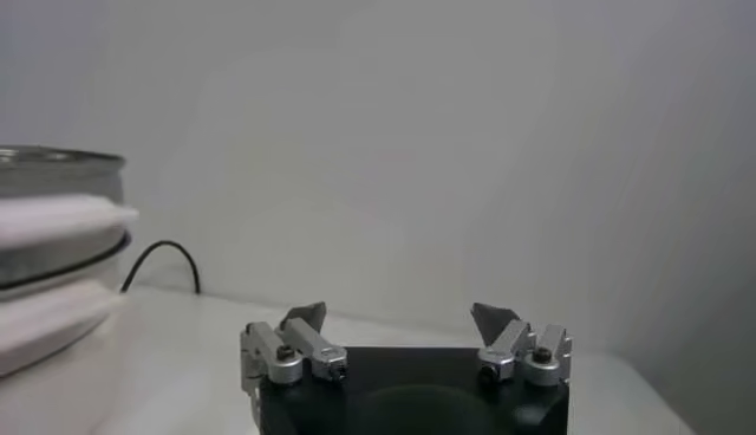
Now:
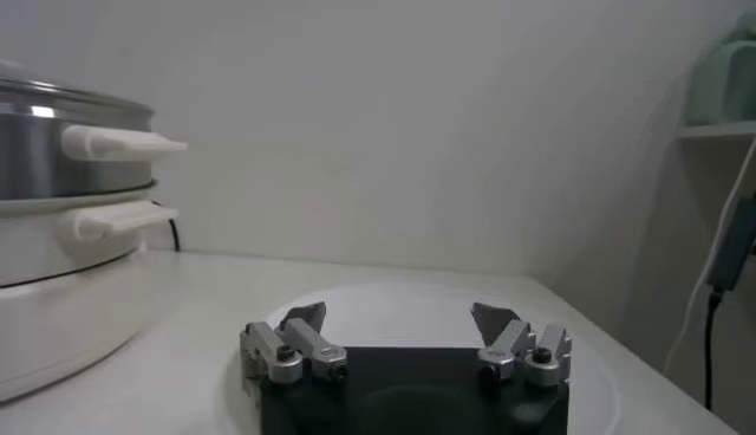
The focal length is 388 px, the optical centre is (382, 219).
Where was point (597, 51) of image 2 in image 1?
[736, 56]
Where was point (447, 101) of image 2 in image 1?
[513, 128]
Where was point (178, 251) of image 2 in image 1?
[198, 293]
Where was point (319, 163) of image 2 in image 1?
[353, 203]
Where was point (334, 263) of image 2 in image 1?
[368, 319]
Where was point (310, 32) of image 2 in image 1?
[345, 48]
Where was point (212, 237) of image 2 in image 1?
[234, 280]
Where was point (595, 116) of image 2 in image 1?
[729, 147]
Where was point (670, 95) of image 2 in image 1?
out of view
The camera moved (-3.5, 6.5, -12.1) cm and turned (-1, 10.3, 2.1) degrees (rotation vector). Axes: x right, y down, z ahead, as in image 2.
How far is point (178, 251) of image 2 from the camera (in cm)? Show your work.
In image 1: (198, 293)
Lens distortion: small
Corrected for the turn = (198, 293) rotated by (1, -10.3, -2.1) degrees = (108, 303)
Disparity in x = 108 - 178 = -70 px
Pixels from centre = 108 - 382 = -274 px
Depth = (focal length · move right - pixels from centre · move ahead) / disparity = (388 · (-3.5) - (-274) · (-12.1)) / (-70) = (-1358 - 3315.4) / (-70) = -4673.4 / (-70) = 66.8 cm
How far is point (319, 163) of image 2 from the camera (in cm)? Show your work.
In image 1: (353, 203)
Lens distortion: small
Corrected for the turn = (353, 203) rotated by (1, -10.3, -2.1) degrees = (280, 198)
Disparity in x = 280 - 319 = -39 px
Pixels from centre = 280 - 382 = -102 px
Depth = (focal length · move right - pixels from centre · move ahead) / disparity = (388 · (-3.5) - (-102) · (-12.1)) / (-39) = (-1358 - 1234.2) / (-39) = -2592.2 / (-39) = 66.5 cm
